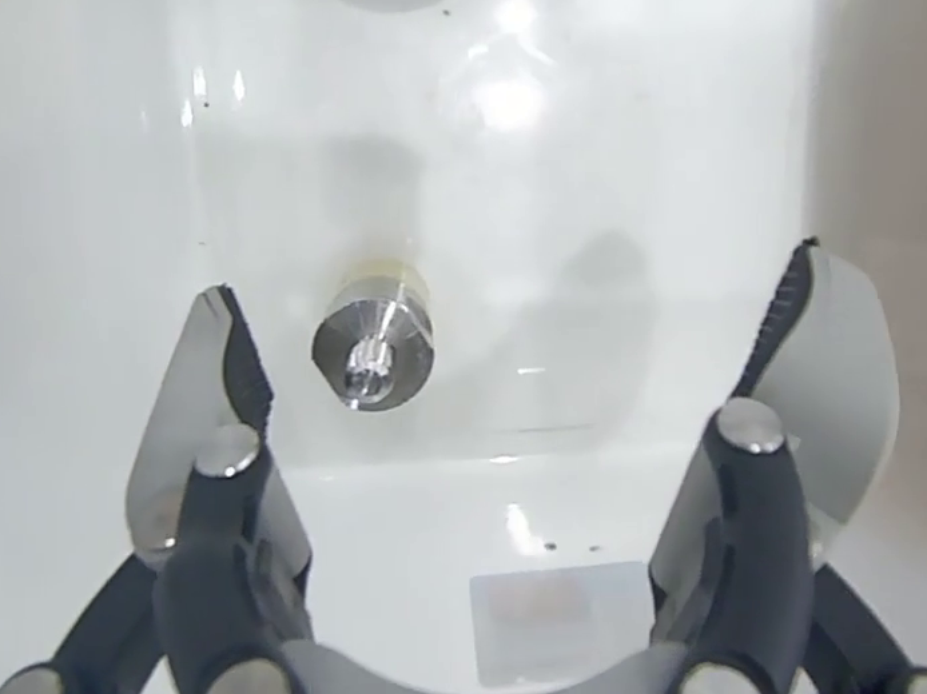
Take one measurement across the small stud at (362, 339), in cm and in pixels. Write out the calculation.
True span ≈ 2.5 cm
Edges: (313, 339), (433, 339)
Span in pixels = 433 - 313 = 120 px
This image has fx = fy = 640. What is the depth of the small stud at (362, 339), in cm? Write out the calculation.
Distance = focal length * true span / span in pixels = 640 * 2.5 / 120 = 13.3 cm
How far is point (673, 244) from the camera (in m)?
0.180
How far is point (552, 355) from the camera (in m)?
0.183
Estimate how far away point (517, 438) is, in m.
0.187
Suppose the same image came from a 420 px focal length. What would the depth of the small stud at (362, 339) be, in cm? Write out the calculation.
Distance = focal length * true span / span in pixels = 420 * 2.5 / 120 = 8.8 cm
